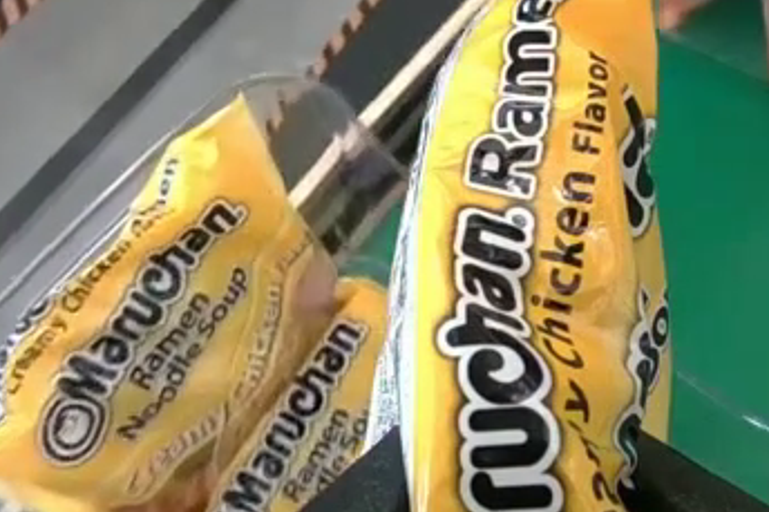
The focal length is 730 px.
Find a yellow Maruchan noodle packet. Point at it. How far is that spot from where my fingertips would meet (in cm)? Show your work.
Where the fingertips would meet: at (518, 457), depth ≈ 11.0 cm
Yellow Maruchan noodle packet: at (135, 376), depth ≈ 23.0 cm
Forward = object depth − fingertip depth = 23.0 − 11.0 = 12.0 cm
Right of the fingertips ≈ -11.1 cm
Down from the fingertips ≈ -0.4 cm
Distance = √(forward² + right² + down²) = √(12.0² + (-11.1)² + (-0.4)²) = 16.4 cm
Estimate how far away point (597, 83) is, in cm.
10.2
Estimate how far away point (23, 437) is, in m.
0.211
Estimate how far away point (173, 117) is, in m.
1.445
